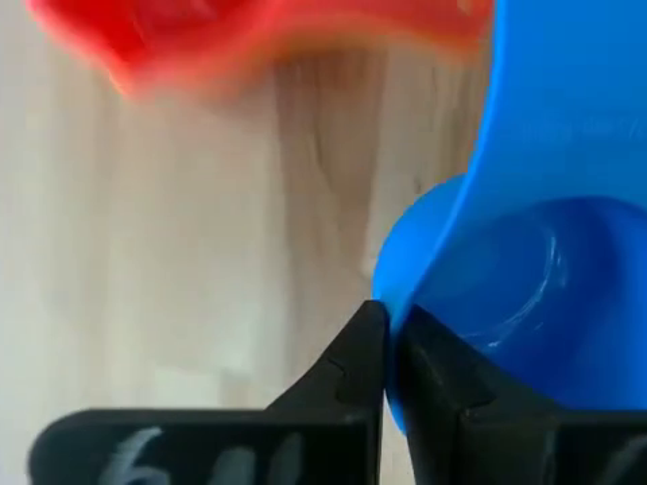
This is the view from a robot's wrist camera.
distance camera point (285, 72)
0.179 meters
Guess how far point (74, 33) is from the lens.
0.124 meters
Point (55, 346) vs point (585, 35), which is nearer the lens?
point (585, 35)
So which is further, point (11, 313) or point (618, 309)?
point (11, 313)
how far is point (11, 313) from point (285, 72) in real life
0.154 meters
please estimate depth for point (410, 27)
0.171 meters
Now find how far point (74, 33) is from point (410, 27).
0.116 meters
